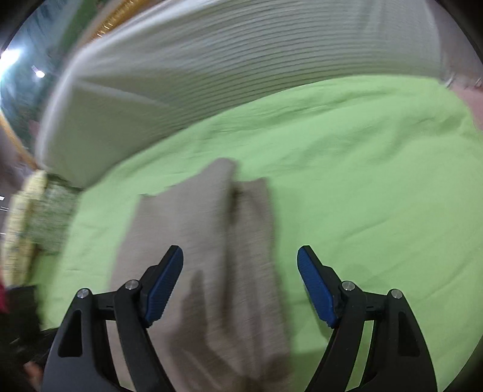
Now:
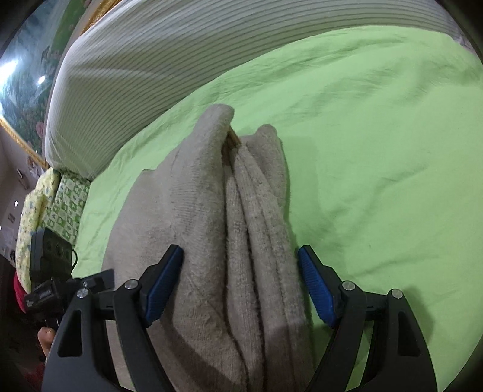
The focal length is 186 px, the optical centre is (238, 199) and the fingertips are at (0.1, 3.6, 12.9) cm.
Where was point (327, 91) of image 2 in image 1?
[314, 147]
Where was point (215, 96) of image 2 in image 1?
[214, 134]
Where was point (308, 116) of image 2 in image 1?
[296, 168]
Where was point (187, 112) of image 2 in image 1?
[186, 145]
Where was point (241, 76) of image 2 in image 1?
[239, 118]
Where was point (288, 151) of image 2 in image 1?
[277, 199]
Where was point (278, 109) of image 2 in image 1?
[271, 157]
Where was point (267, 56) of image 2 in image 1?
[265, 101]
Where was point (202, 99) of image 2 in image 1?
[201, 134]
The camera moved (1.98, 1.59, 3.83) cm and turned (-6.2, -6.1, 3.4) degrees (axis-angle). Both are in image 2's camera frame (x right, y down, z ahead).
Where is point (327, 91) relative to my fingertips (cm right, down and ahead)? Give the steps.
In image 1: (314, 147)
Lens distortion: too large to triangulate
Depth ≈ 14.5 cm
Right of the camera ≈ 8.8 cm
Down from the camera ≈ -10.6 cm
Offset = (right, down, depth) − fingertips = (8.8, -10.6, 14.5) − (0.1, 3.6, 12.9) = (8.7, -14.2, 1.6) cm
Would the fingertips close on that exact spot? no
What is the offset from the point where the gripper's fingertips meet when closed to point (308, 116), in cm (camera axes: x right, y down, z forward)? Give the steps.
In image 1: (296, 168)
Lens distortion: too large to triangulate
Depth ≈ 14.8 cm
Right of the camera ≈ 6.3 cm
Down from the camera ≈ -7.4 cm
Offset = (right, down, depth) − fingertips = (6.3, -7.4, 14.8) − (0.1, 3.6, 12.9) = (6.2, -11.0, 1.9) cm
Would the fingertips close on that exact spot? no
